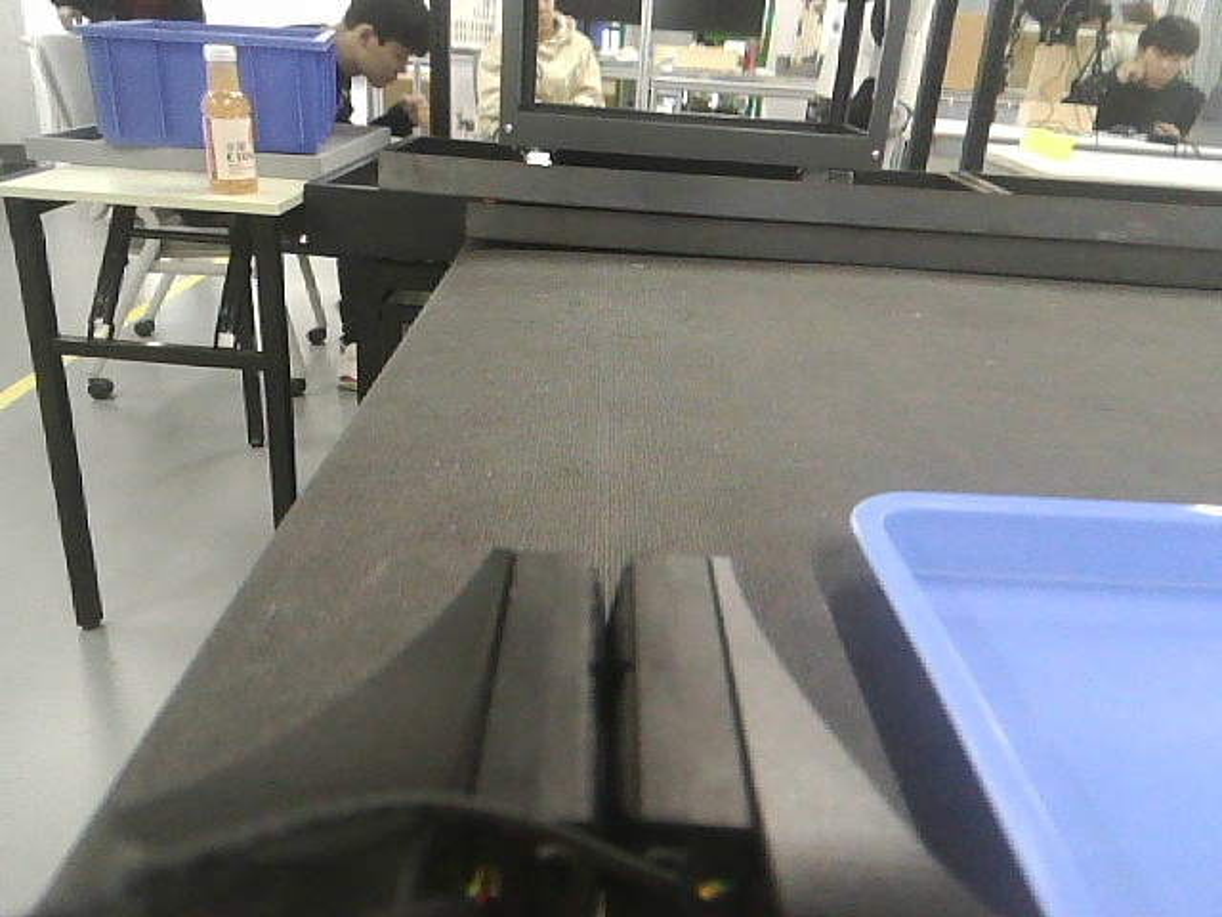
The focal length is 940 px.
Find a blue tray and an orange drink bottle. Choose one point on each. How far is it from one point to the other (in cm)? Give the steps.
Blue tray: pixel (1070, 669), depth ≈ 37.3 cm
Orange drink bottle: pixel (231, 119), depth ≈ 124.5 cm
Difference across the image ≈ 81.9 cm
Depth difference = 124.5 - 37.3 = 87.2 cm
Distance = sqrt(difference across the image^2 + depth difference^2) = sqrt(81.9^2 + 87.2^2) = 119.6 cm
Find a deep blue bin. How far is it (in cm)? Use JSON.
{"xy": [201, 86], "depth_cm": 131.0}
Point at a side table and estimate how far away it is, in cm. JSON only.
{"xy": [155, 188], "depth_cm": 129.3}
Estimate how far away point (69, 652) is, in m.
1.54
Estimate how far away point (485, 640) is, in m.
0.09
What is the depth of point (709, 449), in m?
0.55
